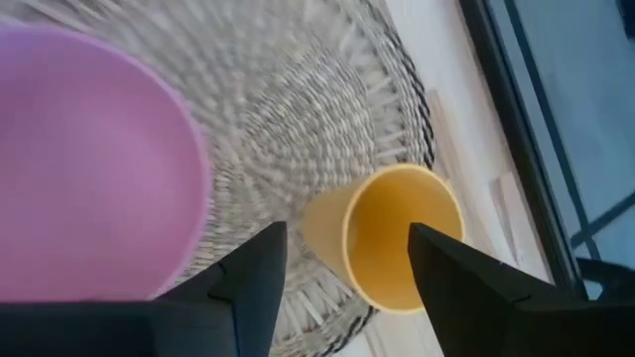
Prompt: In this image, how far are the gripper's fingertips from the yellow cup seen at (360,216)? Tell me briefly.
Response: From the fingertips, the distance to the yellow cup seen at (360,216) comes to 16.4 centimeters.

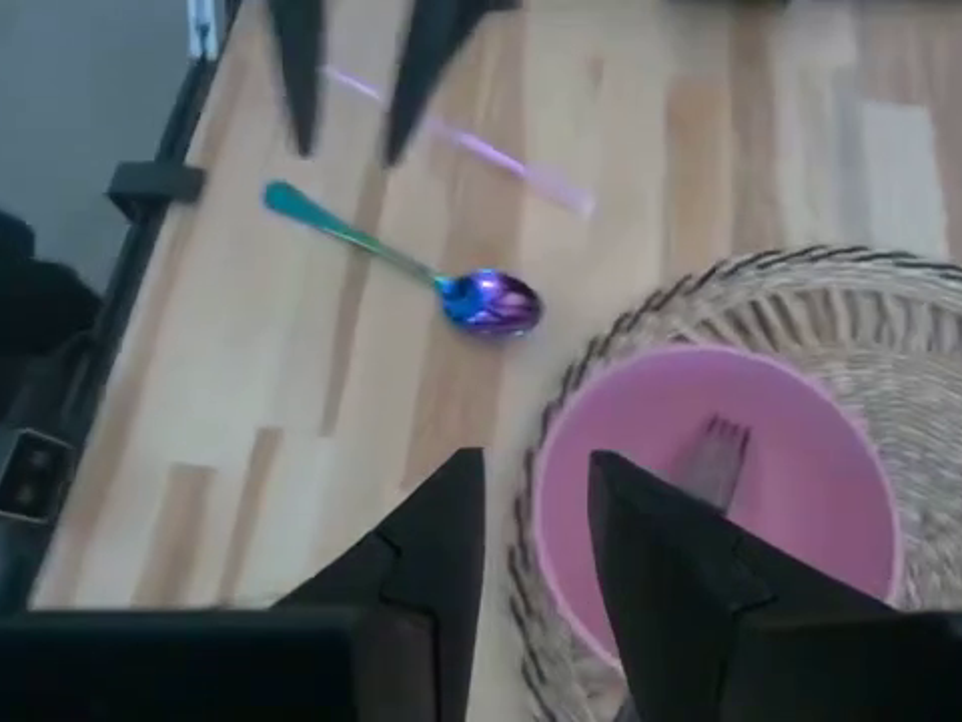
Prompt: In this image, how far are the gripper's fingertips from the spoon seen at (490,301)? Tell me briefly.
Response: From the fingertips, the distance to the spoon seen at (490,301) comes to 26.8 centimeters.

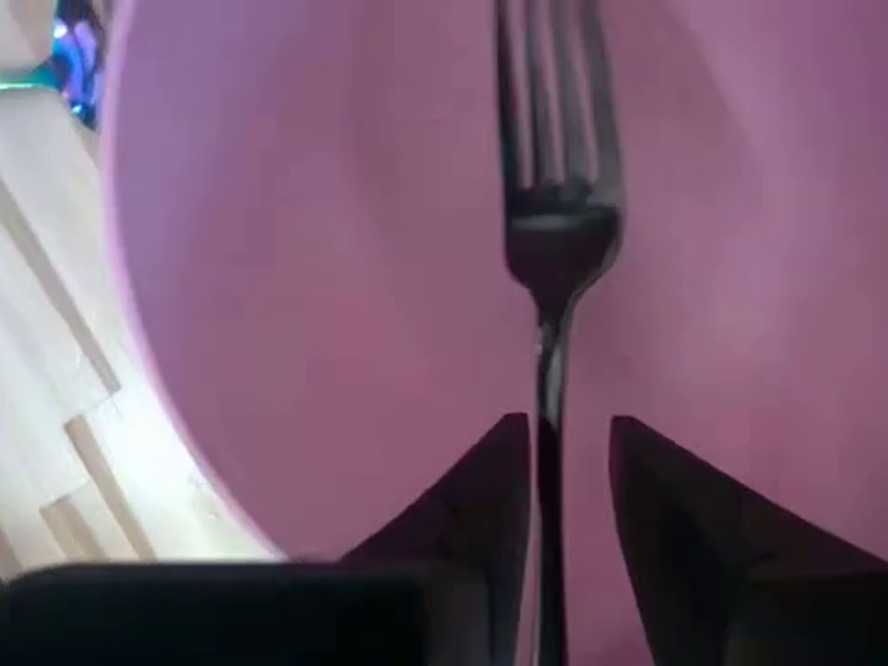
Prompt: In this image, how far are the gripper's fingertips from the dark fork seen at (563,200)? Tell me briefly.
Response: From the fingertips, the distance to the dark fork seen at (563,200) comes to 6.1 centimeters.

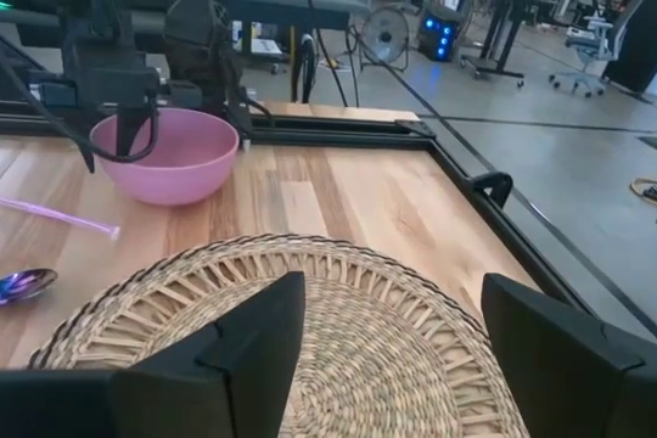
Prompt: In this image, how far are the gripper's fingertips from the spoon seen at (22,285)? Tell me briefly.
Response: From the fingertips, the distance to the spoon seen at (22,285) comes to 35.8 centimeters.

